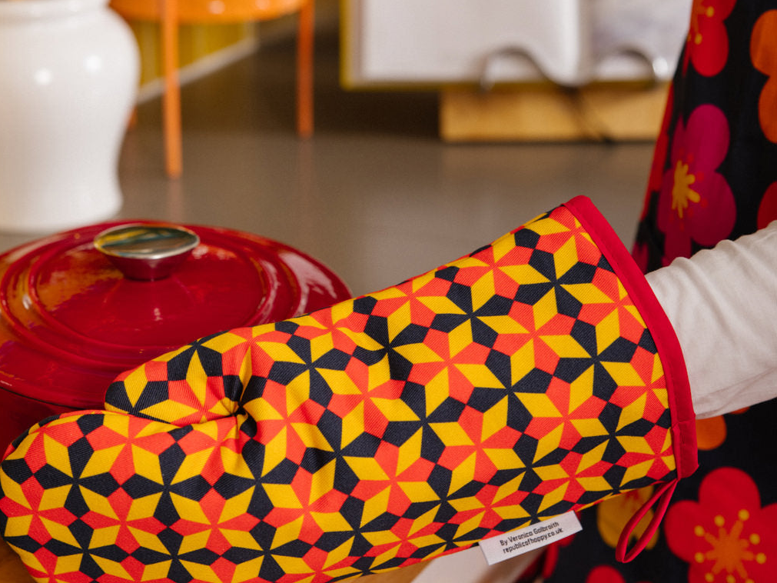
closest to lens, the white ceramic vase seen at (31, 105) or the casserole lid seen at (119, 303) ... the casserole lid
distance between the casserole lid seen at (119, 303) and the red trim binding seen at (659, 339) ... 10.3 inches
physical length of the oven glove seen at (363, 434) ... 11.8 inches
distance camera to the red trim binding seen at (659, 339) ... 29.6 inches
